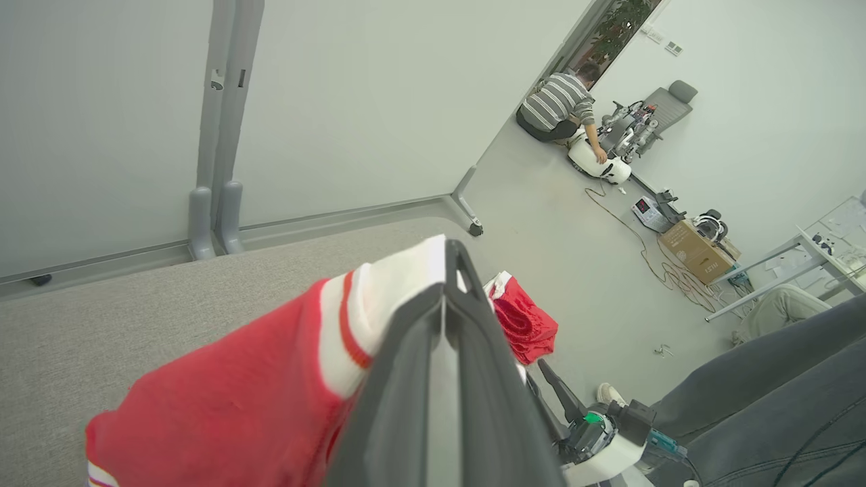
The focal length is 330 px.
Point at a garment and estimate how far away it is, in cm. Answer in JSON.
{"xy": [560, 100], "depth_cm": 263.7}
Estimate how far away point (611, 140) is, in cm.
302.1
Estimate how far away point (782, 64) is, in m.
2.456
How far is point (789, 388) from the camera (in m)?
0.586
